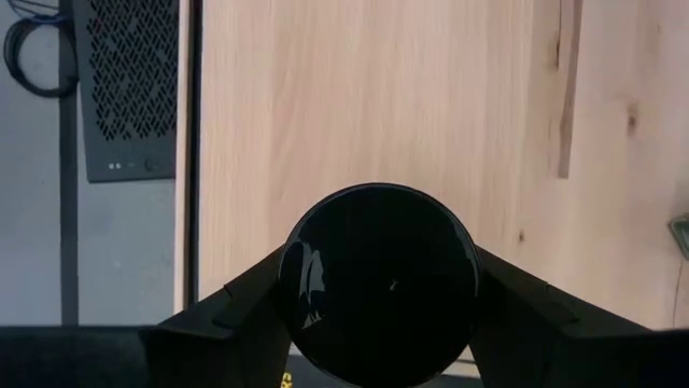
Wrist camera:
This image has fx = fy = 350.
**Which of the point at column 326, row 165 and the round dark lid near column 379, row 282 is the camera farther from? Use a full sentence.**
Measured from the camera, the farther of the point at column 326, row 165 and the round dark lid near column 379, row 282 is the point at column 326, row 165.

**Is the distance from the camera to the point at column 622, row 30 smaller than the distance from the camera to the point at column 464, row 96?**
no

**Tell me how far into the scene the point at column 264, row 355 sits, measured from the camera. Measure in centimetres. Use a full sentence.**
The range from the camera to the point at column 264, row 355 is 7.0 centimeters.

